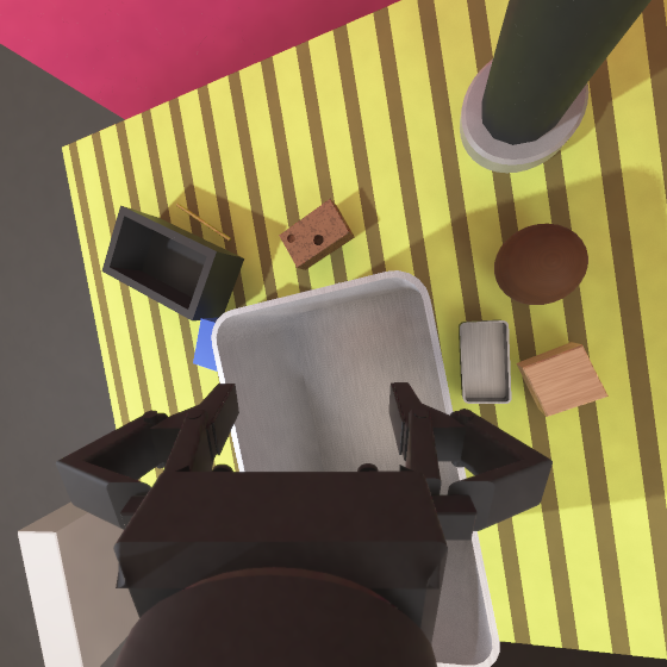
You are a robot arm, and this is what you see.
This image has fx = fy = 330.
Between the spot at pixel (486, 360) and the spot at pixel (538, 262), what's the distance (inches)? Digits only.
4.0
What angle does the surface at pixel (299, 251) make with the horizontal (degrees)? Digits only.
0
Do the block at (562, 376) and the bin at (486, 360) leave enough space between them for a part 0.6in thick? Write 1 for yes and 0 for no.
0
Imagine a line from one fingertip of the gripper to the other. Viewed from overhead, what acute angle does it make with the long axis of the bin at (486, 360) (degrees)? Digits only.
86
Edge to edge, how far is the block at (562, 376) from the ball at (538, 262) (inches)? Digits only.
1.6
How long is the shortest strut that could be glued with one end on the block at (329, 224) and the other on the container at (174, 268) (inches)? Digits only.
2.1
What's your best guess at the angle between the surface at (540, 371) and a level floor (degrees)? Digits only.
0
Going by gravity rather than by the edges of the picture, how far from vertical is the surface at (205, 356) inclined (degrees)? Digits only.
90
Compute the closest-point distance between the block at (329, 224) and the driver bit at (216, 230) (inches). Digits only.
2.6
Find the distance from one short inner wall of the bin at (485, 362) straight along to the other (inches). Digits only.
2.7
